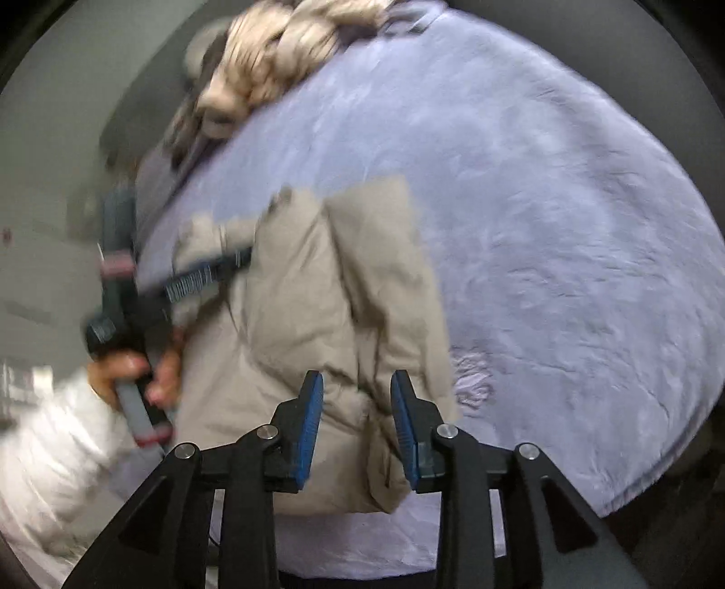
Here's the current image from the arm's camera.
how far the surface at [206, 182] from the surface at [311, 421]
Report lengths in millimetres. Answer in JSON.
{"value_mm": 655}
what is distance of the surface at [192, 130] to the camera
Report lengths in millimetres. Answer in JSON.
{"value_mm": 533}
310 mm: is the surface at [553, 174] farther than that from the camera? Answer in JSON.
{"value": false}
Say the depth of the surface at [311, 421]. Report lengths in millimetres. Answer in JSON.
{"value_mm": 88}
The surface at [206, 182] nearer to the lens than the surface at [548, 287]? Answer in JSON.
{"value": false}
